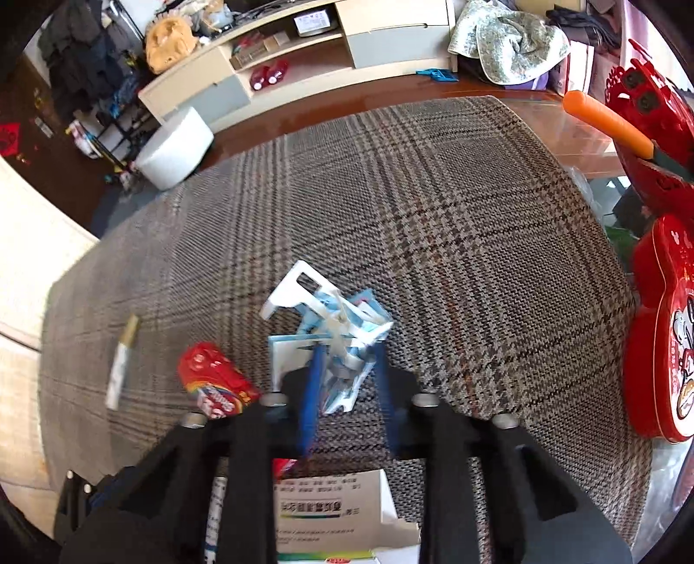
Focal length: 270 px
Input: Determine the additional camera distance of the white round stool at (174, 150) over the red tube at (215, 384). Answer in cm.
Output: Depth-wise, the white round stool at (174, 150) exceeds the red tube at (215, 384) by 67.4 cm.
Input: distance camera the crumpled packaging at (330, 321)
Answer in cm.
Output: In this image, the depth of the crumpled packaging at (330, 321) is roughly 12.3 cm.
Input: How far does point (309, 313) lie from the point of view of this shot in cm?
Output: From the viewpoint of this photo, point (309, 313) is 13.2 cm away.
Input: What depth does the camera see point (300, 353) at in cm?
Output: Along the camera's viewing axis, point (300, 353) is 12.4 cm out.
